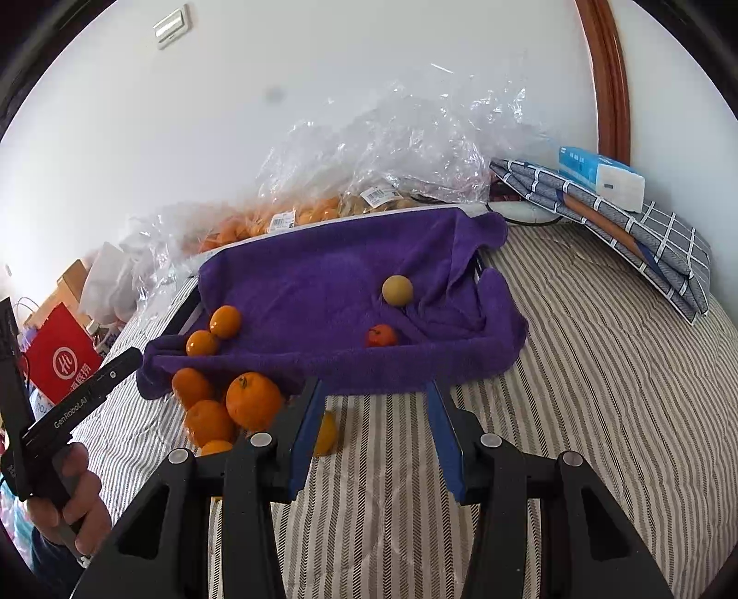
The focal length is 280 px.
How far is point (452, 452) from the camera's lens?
0.254ft

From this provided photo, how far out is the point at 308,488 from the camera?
148mm

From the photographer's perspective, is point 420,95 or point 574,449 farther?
point 420,95

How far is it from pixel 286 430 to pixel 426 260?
229 mm

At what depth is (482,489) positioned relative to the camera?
62 millimetres

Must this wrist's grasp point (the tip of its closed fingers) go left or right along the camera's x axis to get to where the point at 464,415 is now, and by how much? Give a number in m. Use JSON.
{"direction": "right", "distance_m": 0.030}

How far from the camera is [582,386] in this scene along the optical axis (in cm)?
15.4

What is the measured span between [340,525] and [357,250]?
274mm

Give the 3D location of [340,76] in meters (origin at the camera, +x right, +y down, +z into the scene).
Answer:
(-0.057, -0.390, 0.343)

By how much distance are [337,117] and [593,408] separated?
505 mm

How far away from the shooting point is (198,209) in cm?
40.0

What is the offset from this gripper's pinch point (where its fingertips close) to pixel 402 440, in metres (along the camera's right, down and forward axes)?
(0.016, 0.042, 0.034)

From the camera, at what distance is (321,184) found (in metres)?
0.425

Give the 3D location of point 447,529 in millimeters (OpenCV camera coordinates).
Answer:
(39, 115, 115)

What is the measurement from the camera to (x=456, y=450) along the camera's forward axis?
0.246 feet

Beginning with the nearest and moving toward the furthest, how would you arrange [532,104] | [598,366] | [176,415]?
[598,366], [176,415], [532,104]

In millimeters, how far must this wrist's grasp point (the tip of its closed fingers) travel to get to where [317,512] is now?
89

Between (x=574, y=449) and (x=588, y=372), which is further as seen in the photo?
(x=588, y=372)

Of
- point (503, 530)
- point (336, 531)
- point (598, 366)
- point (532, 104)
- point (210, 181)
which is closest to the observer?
point (503, 530)

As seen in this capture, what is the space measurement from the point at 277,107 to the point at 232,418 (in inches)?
18.87

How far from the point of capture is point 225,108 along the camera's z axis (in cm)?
36.4

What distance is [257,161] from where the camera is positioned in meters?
0.433

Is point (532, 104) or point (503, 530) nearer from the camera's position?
point (503, 530)

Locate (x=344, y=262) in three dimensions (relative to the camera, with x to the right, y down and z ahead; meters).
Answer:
(-0.034, -0.057, 0.313)

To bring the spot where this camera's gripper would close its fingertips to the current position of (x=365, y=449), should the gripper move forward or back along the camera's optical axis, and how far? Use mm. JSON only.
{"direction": "forward", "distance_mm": 34}

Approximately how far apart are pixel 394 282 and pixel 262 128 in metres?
0.405

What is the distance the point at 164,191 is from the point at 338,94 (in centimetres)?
42.5
